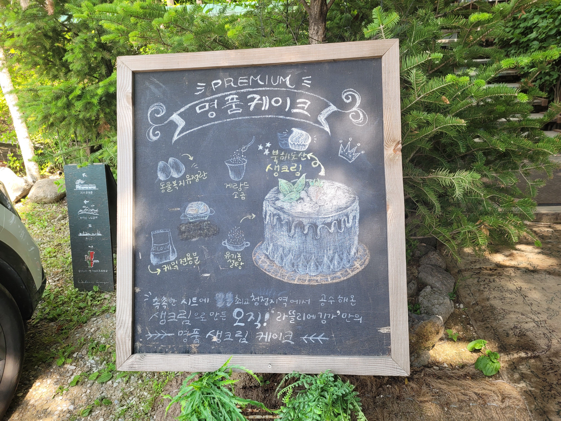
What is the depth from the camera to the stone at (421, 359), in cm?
202.8
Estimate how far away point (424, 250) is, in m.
2.83
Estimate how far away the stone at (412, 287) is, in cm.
246.5
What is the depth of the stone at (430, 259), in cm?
277.3
